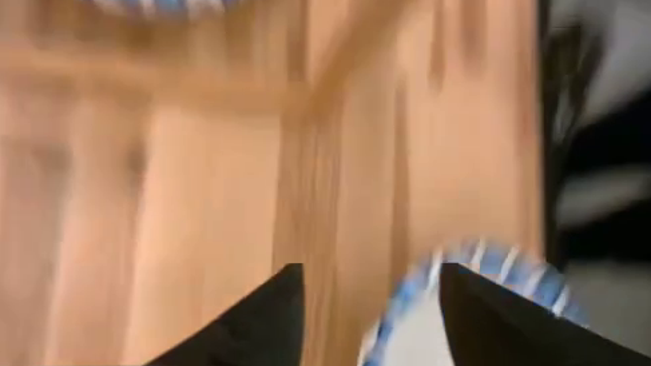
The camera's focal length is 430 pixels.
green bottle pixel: can't see any green bottle
wide bowl (x, y): (439, 363)
